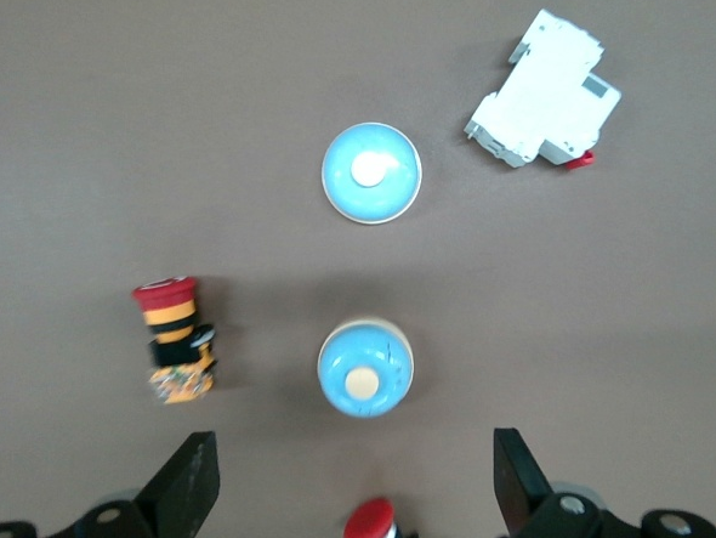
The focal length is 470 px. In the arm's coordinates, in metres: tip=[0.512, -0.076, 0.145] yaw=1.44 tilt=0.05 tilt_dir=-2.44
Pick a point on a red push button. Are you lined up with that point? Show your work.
Red push button: pixel (371, 527)
Where the gripper would land: (374, 349)
Error right in the image ≈ -0.004 m
Error up in the image ≈ -0.124 m
Image right, in the arm's axes = (cos(yaw), sin(yaw)) = (cos(1.44), sin(1.44)) = (0.130, 0.991)
Image up, in the arm's axes = (-sin(yaw), cos(yaw)) = (-0.991, 0.130)
Move = error right × image right + error up × image up = -0.004 × (0.130, 0.991) + (-0.124) × (-0.991, 0.130) = (0.122, -0.020) m
New position = tip + move = (0.512, -0.076) + (0.122, -0.020) = (0.634, -0.096) m
Length of the move = √(0.122² + (-0.020)²) = 0.124 m
Lined up (within 0.02 m)? 0.124 ≥ 0.02, so no
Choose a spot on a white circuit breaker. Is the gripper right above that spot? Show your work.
White circuit breaker: pixel (541, 90)
Where the gripper would land: (374, 349)
Error right in the image ≈ 0.098 m
Error up in the image ≈ 0.151 m
Image right, in the arm's axes = (cos(yaw), sin(yaw)) = (cos(1.44), sin(1.44)) = (0.130, 0.991)
Image up, in the arm's axes = (-sin(yaw), cos(yaw)) = (-0.991, 0.130)
Move = error right × image right + error up × image up = 0.098 × (0.130, 0.991) + 0.151 × (-0.991, 0.130) = (-0.137, 0.117) m
New position = tip + move = (0.512, -0.076) + (-0.137, 0.117) = (0.375, 0.041) m
Length of the move = √((-0.137)² + 0.117²) = 0.180 m
Lined up (within 0.02 m)? 0.180 ≥ 0.02, so no
